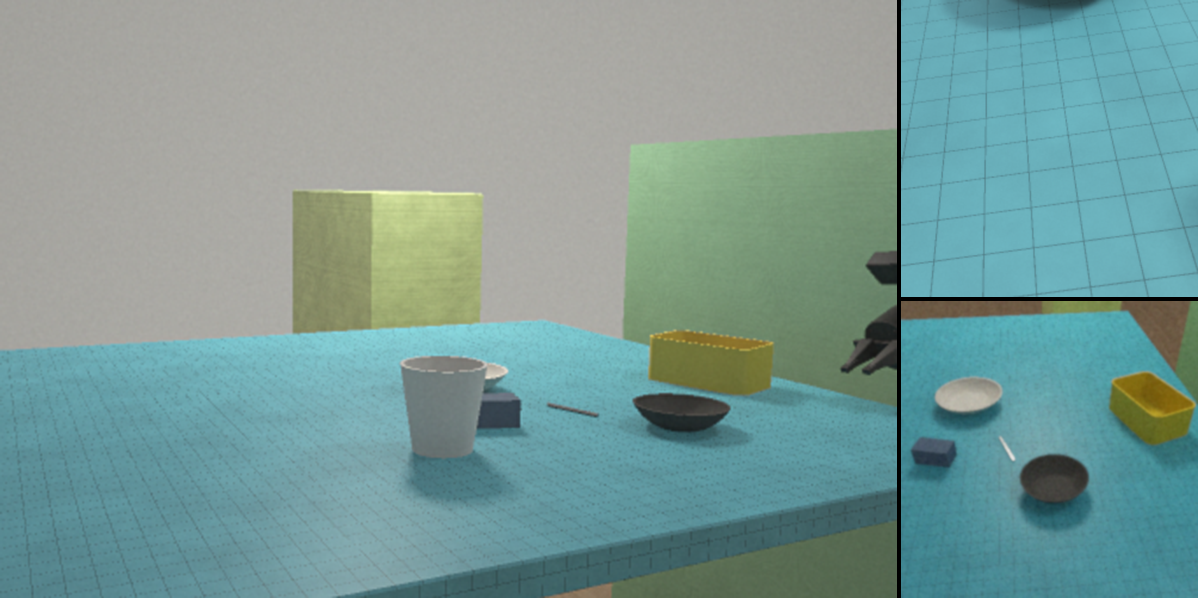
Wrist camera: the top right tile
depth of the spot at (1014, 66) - 0.259 meters.
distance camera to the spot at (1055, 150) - 0.214 meters.
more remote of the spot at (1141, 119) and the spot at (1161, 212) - The spot at (1141, 119).
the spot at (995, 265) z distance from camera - 0.179 meters.
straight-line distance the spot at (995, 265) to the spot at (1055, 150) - 0.059 meters.
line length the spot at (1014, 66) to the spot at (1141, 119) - 0.076 meters.
